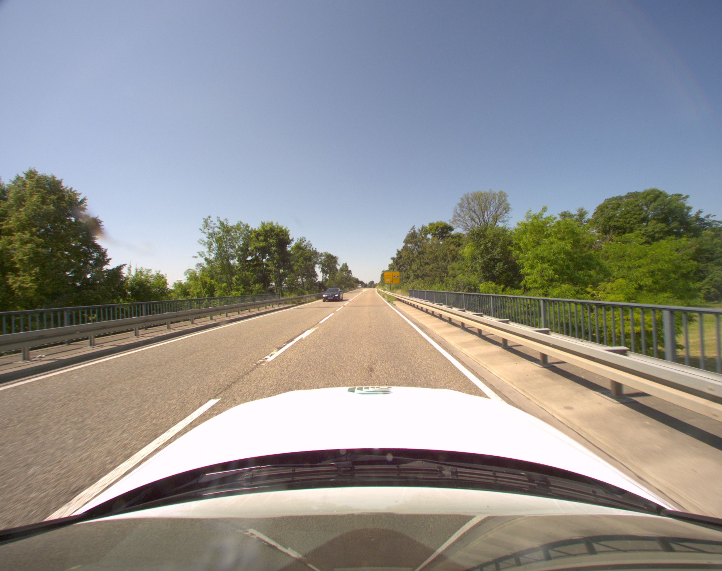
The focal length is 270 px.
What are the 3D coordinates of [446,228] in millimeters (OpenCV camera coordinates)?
(14537, -9876, 49005)

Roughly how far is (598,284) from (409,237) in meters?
28.3

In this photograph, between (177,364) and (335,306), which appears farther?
(335,306)

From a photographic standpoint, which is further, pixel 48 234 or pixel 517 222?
pixel 517 222

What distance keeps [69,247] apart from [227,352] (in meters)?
20.5

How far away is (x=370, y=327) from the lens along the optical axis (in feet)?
31.8

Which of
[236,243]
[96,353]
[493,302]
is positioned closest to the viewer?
[96,353]

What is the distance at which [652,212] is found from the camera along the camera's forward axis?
171 feet

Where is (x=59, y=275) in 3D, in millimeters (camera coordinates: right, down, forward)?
(-16463, -457, 14486)

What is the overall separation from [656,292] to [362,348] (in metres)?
25.2

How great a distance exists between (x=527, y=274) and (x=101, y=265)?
34.2m

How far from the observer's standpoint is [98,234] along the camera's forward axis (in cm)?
1849

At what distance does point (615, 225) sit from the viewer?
58888 mm

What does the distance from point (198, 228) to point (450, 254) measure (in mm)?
29750

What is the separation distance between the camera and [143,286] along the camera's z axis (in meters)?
19.9

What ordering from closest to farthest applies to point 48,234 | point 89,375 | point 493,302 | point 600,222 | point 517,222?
point 89,375
point 493,302
point 48,234
point 517,222
point 600,222

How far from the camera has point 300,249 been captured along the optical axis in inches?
2151

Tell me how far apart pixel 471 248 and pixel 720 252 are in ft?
315

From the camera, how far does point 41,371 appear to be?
16.8ft

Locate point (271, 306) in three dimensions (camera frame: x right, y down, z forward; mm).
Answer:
(-7246, 1730, 20692)

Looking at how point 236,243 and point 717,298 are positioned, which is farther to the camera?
point 717,298

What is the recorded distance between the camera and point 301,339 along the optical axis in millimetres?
7721

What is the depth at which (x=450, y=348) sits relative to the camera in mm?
6251
